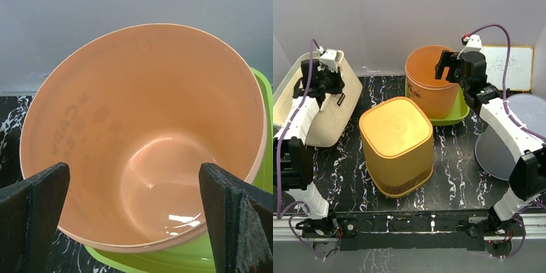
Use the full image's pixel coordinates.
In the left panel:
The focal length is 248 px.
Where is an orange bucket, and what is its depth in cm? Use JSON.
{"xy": [144, 113], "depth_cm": 41.4}
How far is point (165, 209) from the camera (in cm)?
41.8
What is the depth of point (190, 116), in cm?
40.6
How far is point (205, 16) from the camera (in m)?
0.395
